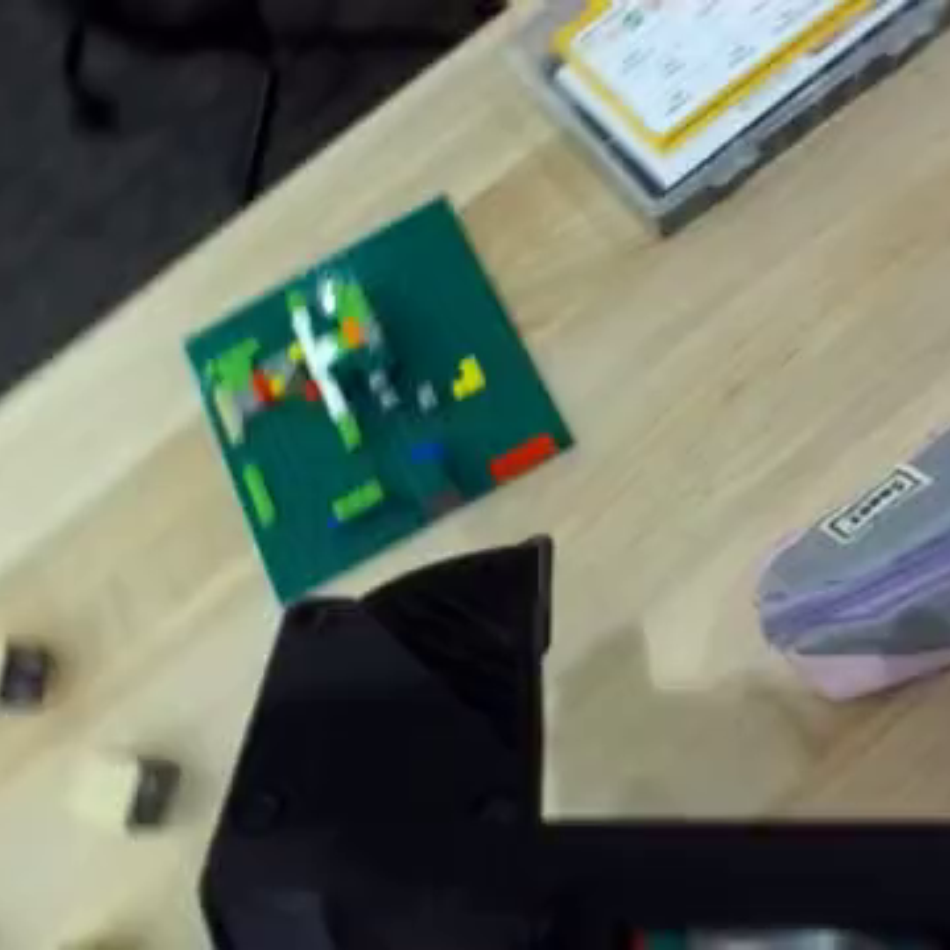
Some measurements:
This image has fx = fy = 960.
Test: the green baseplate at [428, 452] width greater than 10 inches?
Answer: no
